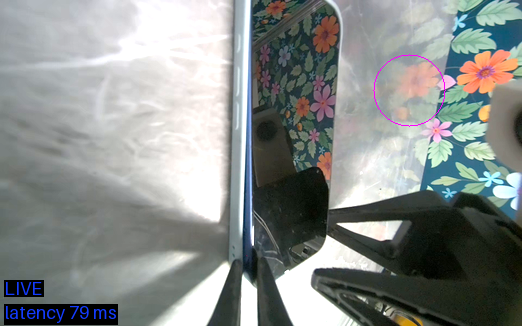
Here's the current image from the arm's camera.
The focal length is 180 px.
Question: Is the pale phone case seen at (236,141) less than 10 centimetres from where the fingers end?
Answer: yep

